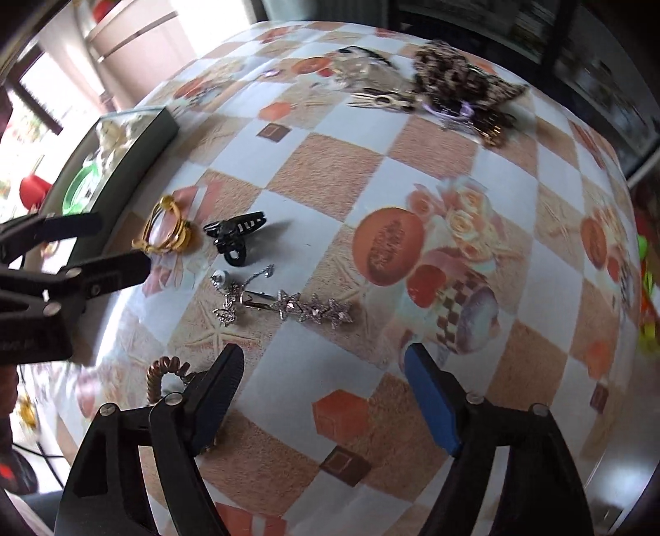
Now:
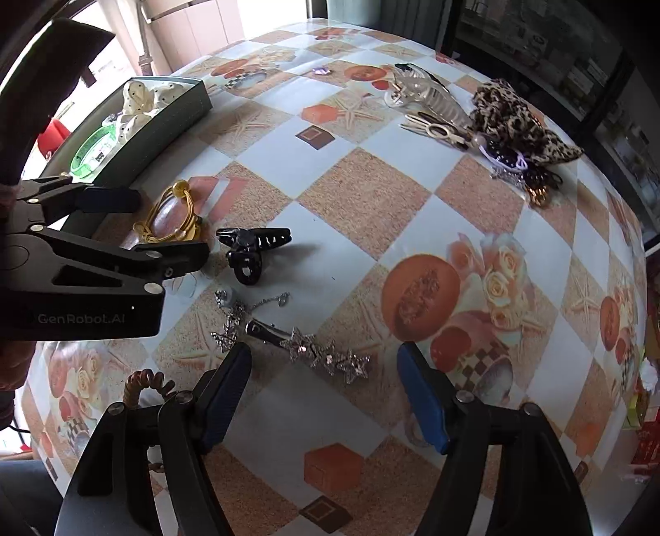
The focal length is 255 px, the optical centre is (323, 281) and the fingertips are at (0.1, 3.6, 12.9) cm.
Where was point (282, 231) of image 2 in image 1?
[257, 214]
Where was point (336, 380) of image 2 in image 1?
[325, 329]
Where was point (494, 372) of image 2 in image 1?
[476, 301]
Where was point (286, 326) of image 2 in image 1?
[274, 291]
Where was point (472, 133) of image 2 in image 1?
[415, 95]
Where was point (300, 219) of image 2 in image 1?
[271, 203]
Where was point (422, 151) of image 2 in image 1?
[370, 121]
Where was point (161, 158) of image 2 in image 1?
[145, 181]
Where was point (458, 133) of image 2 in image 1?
[402, 98]
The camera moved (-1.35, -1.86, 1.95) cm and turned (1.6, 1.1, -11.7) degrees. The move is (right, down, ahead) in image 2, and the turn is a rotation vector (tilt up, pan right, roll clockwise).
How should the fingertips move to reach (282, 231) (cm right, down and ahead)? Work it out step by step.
In image 1: (257, 214)
Lens distortion: too large to triangulate
Estimated depth ≈ 13.3 cm
Right of the camera = (x - centre x) × depth / focal length = (282 - 323) × 13.3 / 255 = -2.1 cm
Down from the camera = (y - centre y) × depth / focal length = (231 - 281) × 13.3 / 255 = -2.6 cm
From the fingertips = (right, down, depth) - fingertips = (-2.1, -2.6, 13.3) - (0.1, 3.6, 12.9) = (-2.2, -6.2, 0.4) cm
Between the fingers? no
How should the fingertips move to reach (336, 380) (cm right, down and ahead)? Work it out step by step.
In image 1: (325, 329)
Lens distortion: too large to triangulate
Estimated depth ≈ 12.0 cm
Right of the camera ≈ 0.7 cm
Down from the camera ≈ 4.9 cm
From the fingertips = (right, down, depth) - fingertips = (0.7, 4.9, 12.0) - (0.1, 3.6, 12.9) = (0.6, 1.3, -0.9) cm
Between the fingers? yes
